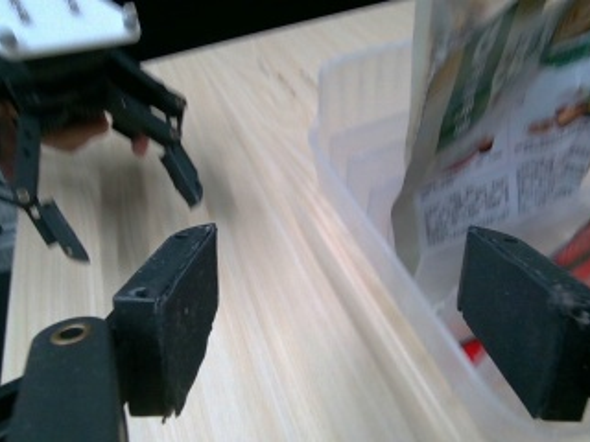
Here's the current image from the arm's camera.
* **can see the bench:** true
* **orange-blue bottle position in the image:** not in the image
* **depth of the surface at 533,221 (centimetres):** 20
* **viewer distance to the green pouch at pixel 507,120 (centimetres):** 17
